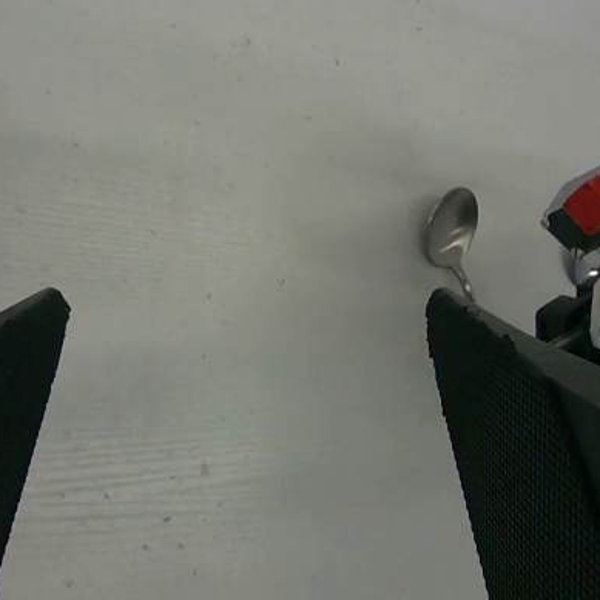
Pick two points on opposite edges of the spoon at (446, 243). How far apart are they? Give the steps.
Real size ≈ 2.8 cm
Opposite edges: (424, 242), (469, 244)
Apparent size = √((469 - 424)² + (244 - 242)²) = 45 px
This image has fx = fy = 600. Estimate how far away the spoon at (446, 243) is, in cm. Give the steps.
Depth = focal length × real size / apparent size = 600 × 2.8 / 45 = 37.3 cm
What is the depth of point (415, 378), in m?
0.37
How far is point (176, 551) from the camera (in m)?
0.29
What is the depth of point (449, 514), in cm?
36.9
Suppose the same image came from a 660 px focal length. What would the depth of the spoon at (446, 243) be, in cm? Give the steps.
Depth = focal length × real size / apparent size = 660 × 2.8 / 45 = 41.1 cm
